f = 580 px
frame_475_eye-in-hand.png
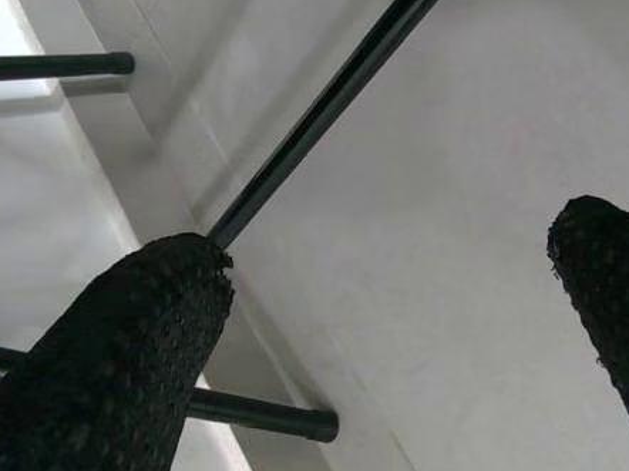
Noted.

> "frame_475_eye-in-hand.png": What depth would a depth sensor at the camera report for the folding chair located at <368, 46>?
37.7 centimeters
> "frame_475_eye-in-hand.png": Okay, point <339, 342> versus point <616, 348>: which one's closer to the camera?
Point <616, 348>
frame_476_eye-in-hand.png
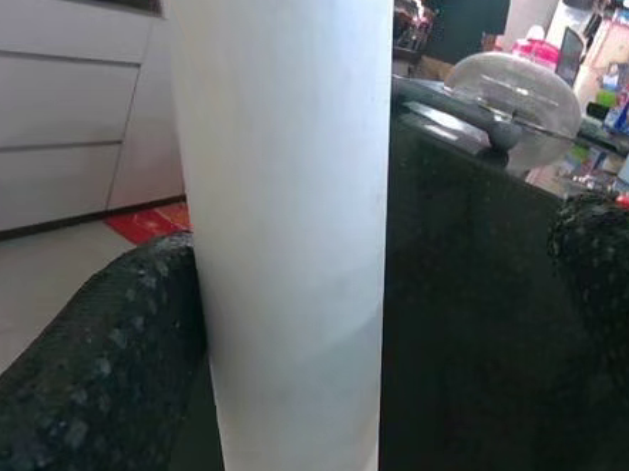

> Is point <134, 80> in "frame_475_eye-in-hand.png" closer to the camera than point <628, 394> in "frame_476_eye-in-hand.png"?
No
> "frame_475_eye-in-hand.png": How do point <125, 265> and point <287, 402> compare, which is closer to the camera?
Point <125, 265>
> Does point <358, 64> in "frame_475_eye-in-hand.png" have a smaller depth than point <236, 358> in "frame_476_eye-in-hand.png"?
No
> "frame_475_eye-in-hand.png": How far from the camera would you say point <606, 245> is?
8.2 centimeters
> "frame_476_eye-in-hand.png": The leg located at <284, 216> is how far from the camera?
7.9 centimeters
